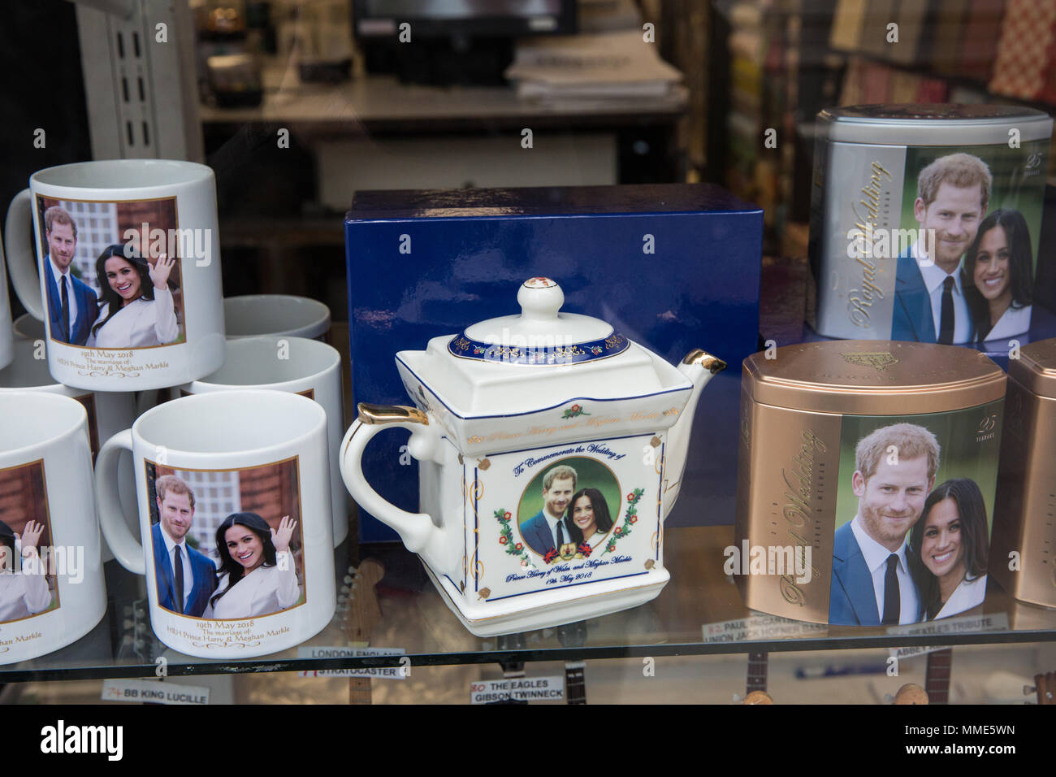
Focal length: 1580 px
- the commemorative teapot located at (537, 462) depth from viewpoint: 65.8 centimeters
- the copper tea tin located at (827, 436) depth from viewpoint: 66.7 centimeters
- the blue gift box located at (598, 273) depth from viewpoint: 72.4 centimeters
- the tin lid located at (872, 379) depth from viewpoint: 67.3 centimeters
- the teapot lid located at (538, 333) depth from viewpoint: 66.2 centimeters
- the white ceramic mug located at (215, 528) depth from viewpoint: 64.3 centimeters
